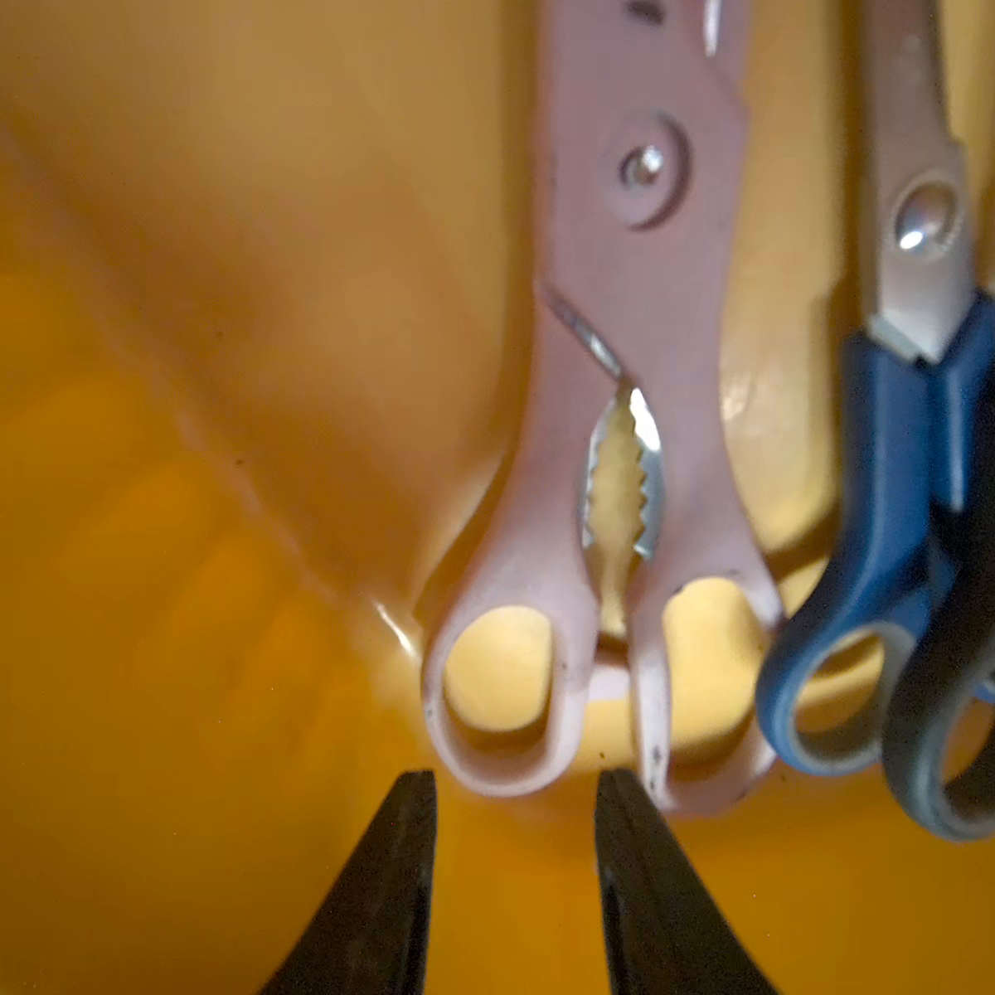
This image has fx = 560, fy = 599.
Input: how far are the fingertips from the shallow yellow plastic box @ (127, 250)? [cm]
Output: approx. 10.0 cm
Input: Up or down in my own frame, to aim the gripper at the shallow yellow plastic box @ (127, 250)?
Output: up
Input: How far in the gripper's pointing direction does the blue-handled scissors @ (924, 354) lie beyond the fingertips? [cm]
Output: approx. 2.1 cm
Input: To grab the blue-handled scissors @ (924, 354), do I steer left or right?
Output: right
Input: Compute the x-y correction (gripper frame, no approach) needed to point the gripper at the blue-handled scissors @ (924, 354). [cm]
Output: 6.1 cm right / 6.8 cm up
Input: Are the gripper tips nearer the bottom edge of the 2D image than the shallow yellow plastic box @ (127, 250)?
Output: yes
